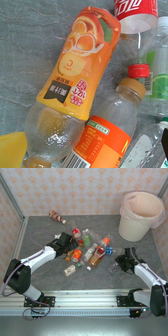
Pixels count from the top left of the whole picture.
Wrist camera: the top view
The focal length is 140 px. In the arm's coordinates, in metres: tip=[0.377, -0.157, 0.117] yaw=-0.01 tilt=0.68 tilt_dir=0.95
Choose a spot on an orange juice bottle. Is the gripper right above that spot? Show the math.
Orange juice bottle: pixel (76, 70)
Where the gripper would land: (74, 123)
Error right in the image ≈ 0.001 m
Error up in the image ≈ 0.054 m
Image right, in the arm's axes = (cos(yaw), sin(yaw)) = (cos(-0.01), sin(-0.01)) = (1.000, -0.010)
Image up, in the arm's axes = (-sin(yaw), cos(yaw)) = (0.010, 1.000)
Move = error right × image right + error up × image up = 0.001 × (1.000, -0.010) + 0.054 × (0.010, 1.000) = (0.002, 0.054) m
Target = tip + move = (0.377, -0.157) + (0.002, 0.054) = (0.379, -0.103) m
Length of the move = √(0.002² + 0.054²) = 0.054 m
Lined up (within 0.02 m)? 0.054 ≥ 0.02, so no
